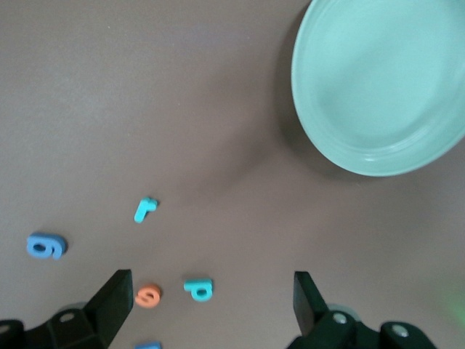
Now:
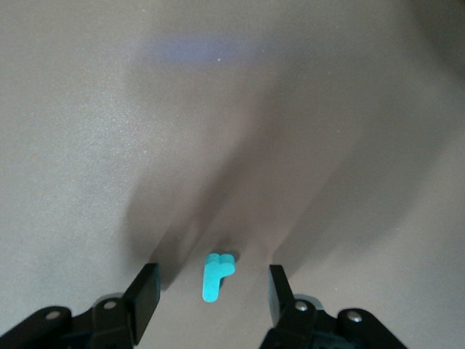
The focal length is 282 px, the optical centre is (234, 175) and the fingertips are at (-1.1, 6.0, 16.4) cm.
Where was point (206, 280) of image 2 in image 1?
[138, 210]
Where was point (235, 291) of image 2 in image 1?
[153, 220]
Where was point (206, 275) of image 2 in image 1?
[139, 207]
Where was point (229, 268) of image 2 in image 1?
[153, 206]
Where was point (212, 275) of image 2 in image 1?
[142, 207]
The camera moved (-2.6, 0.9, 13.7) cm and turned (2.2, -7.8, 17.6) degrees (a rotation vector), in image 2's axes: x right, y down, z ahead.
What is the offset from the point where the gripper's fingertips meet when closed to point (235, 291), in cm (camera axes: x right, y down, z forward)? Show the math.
In image 1: (153, 220)
Lens distortion: small
With the camera's turn undone = (153, 220) rotated by (-2.2, 7.8, -17.6) degrees = (211, 246)
Parallax in y = 246 − 291 = -45 px
Pixels from centre = 246 − 175 = 71 px
Depth = (focal length × move down − pixels from centre × move ahead) ÷ parallax = (282 × 0.9 − 71 × 13.7) ÷ (-45) = (253.8 − 972.7) ÷ (-45) = -718.9 ÷ (-45) = 16.0 cm
Right of the camera = (x − centre x) × depth ÷ focal length = (235 − 234) × 16.0 ÷ 282 = 0.1 cm
Down from the camera = (y − centre y) × depth ÷ focal length = (291 − 175) × 16.0 ÷ 282 = 6.6 cm
Offset = (right, down, depth) − fingertips = (0.1, 6.6, 16.0) − (-1.1, 6.0, 16.4) = (1.2, 0.6, -0.4) cm
Between the fingers? yes
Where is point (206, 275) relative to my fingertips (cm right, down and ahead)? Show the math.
In image 1: (139, 207)
Lens distortion: small
With the camera's turn undone = (139, 207) rotated by (-2.2, 7.8, -17.6) degrees = (194, 237)
Parallax in y = 237 − 275 = -38 px
Pixels from centre = 237 − 175 = 62 px
Depth = (focal length × move down − pixels from centre × move ahead) ÷ parallax = (282 × 0.9 − 62 × 13.7) ÷ (-38) = (253.8 − 849.4) ÷ (-38) = -595.6 ÷ (-38) = 15.7 cm
Right of the camera = (x − centre x) × depth ÷ focal length = (206 − 234) × 15.7 ÷ 282 = -1.6 cm
Down from the camera = (y − centre y) × depth ÷ focal length = (275 − 175) × 15.7 ÷ 282 = 5.6 cm
Offset = (right, down, depth) − fingertips = (-1.6, 5.6, 15.7) − (-1.1, 6.0, 16.4) = (-0.5, -0.4, -0.7) cm
Between the fingers? yes
